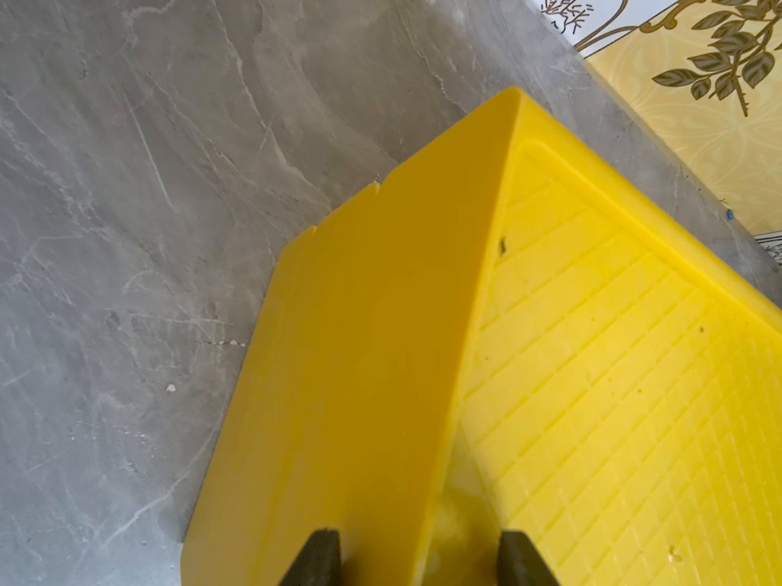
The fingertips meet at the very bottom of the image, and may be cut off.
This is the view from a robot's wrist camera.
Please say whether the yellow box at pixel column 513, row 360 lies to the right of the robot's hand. Yes
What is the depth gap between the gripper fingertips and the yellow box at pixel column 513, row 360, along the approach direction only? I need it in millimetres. Looks like 21 millimetres.
